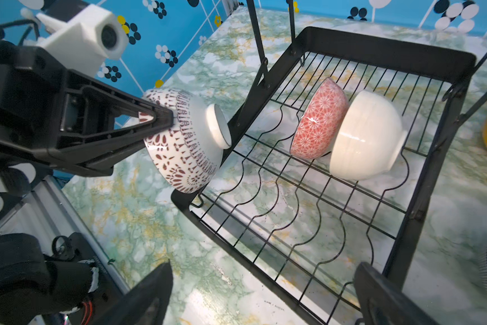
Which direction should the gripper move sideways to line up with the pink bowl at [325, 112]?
Right

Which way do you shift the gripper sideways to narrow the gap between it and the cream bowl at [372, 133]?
Right

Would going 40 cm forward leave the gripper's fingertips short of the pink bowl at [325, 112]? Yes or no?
No

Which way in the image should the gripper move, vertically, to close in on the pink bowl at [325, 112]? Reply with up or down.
Up

